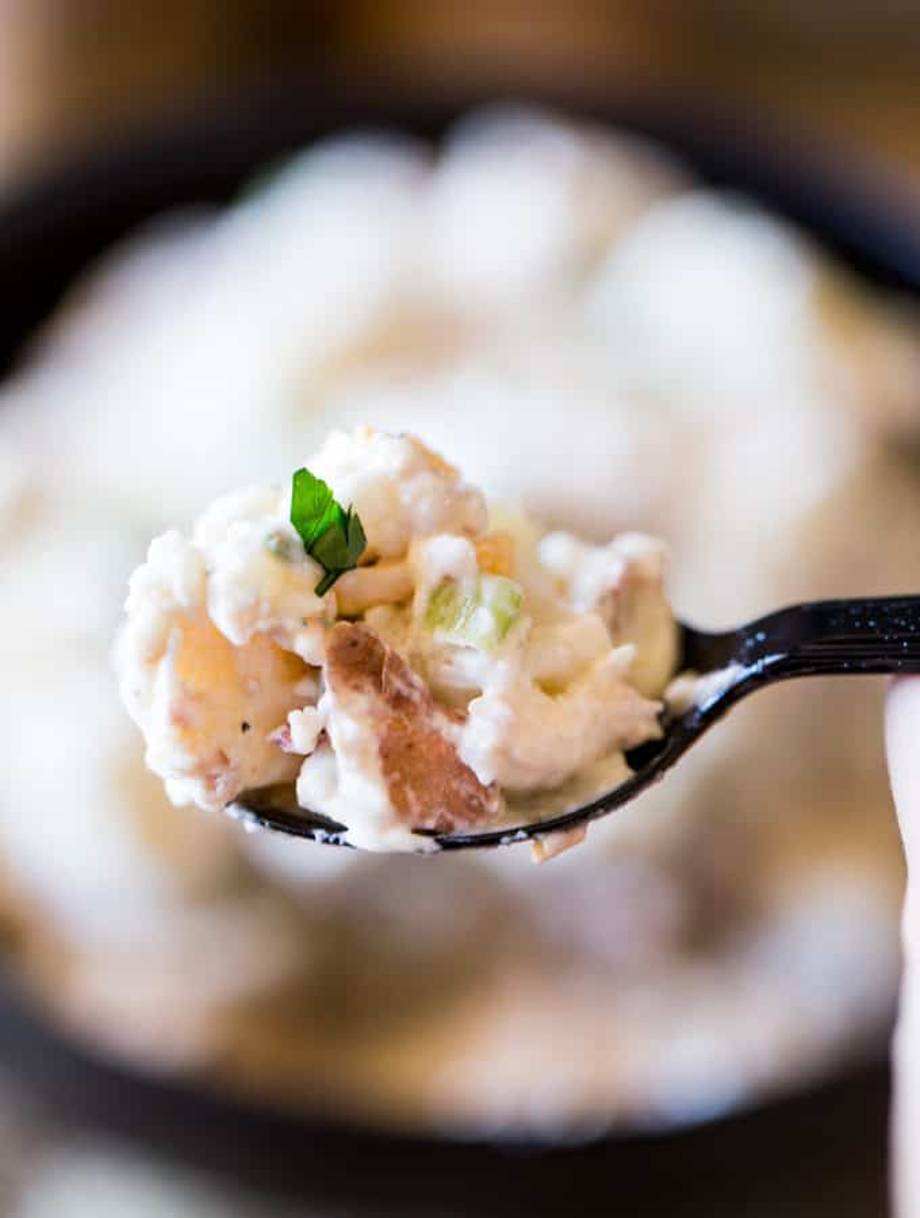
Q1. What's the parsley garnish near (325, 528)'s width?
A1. 0.006 m.

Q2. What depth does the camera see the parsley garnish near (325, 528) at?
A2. 0.220 m.

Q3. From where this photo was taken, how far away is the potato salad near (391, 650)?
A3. 0.223 m.

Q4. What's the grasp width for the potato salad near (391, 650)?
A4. 0.054 m.

